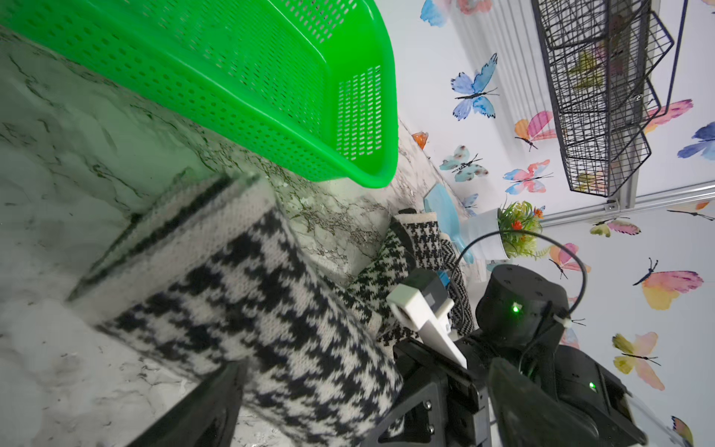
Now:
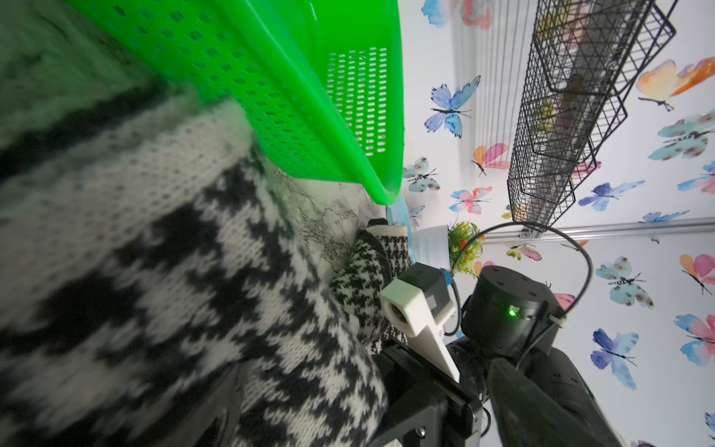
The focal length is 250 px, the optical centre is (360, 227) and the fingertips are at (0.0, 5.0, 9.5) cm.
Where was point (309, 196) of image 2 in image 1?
[332, 194]
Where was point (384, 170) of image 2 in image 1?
[380, 163]
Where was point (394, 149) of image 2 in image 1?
[388, 144]
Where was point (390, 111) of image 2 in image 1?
[384, 115]
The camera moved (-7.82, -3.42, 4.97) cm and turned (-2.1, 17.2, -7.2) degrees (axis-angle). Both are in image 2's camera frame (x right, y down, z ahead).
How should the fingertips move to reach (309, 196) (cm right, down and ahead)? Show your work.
Match in image 1: (332, 194)
Lens distortion: small
Without the rotation = (332, 194) rotated by (2.1, -17.2, 7.2) degrees = (256, 173)
Disparity in x = 256 − 309 = -53 px
Pixels from centre = 256 − 360 = -104 px
Depth = (focal length × move right − pixels from centre × move ahead) ÷ disparity = (250 × (-7.82) − (-104) × 4.97) ÷ (-53) = (-1955 − (-516.88)) ÷ (-53) = -1438.12 ÷ (-53) = 27.1 cm
Right of the camera ≈ -5.6 cm
Down from the camera ≈ -3.2 cm
Offset = (right, down, depth) − fingertips = (-5.6, -3.2, 27.1) − (0.0, 5.0, 9.5) = (-5.6, -8.2, 17.6) cm
Would closing now pinch that exact spot? no
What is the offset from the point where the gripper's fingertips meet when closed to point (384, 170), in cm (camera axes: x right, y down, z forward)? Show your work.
Match in image 1: (380, 163)
Lens distortion: small
Without the rotation = (380, 163) rotated by (2.1, -17.2, 7.2) degrees = (313, 150)
Disparity in x = 313 − 384 = -71 px
Pixels from centre = 313 − 360 = -47 px
Depth = (focal length × move right − pixels from centre × move ahead) ÷ disparity = (250 × (-7.82) − (-47) × 4.97) ÷ (-71) = (-1955 − (-233.59)) ÷ (-71) = -1721.41 ÷ (-71) = 24.2 cm
Right of the camera ≈ 2.3 cm
Down from the camera ≈ -5.3 cm
Offset = (right, down, depth) − fingertips = (2.3, -5.3, 24.2) − (0.0, 5.0, 9.5) = (2.3, -10.3, 14.7) cm
Would closing now pinch that exact spot? no
